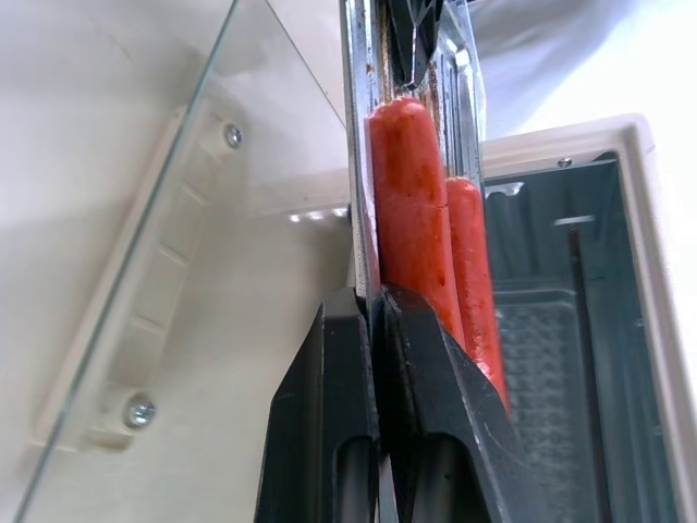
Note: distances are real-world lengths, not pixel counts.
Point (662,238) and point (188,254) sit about nine inches from each other.
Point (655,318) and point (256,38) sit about eleven inches from each other.
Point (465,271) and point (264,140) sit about eight inches from each other.
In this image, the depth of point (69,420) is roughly six inches.
